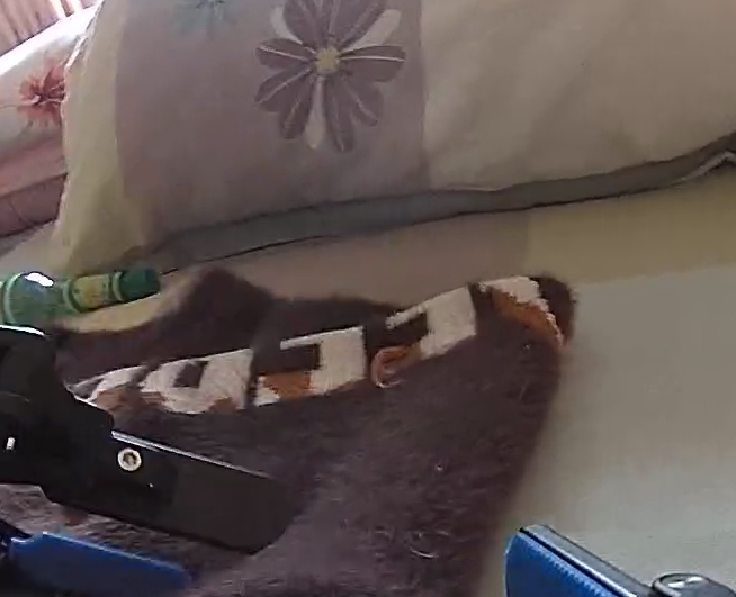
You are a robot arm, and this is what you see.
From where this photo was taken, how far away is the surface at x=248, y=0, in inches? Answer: approximately 21.1 inches
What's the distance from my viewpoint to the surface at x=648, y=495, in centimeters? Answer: approximately 25.8 centimeters
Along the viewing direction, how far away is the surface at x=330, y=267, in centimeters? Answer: approximately 52.3 centimeters
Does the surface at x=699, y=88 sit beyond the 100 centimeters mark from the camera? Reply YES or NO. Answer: NO
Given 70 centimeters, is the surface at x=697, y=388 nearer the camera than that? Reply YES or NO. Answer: YES
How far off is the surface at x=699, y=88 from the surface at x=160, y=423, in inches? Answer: approximately 12.8 inches
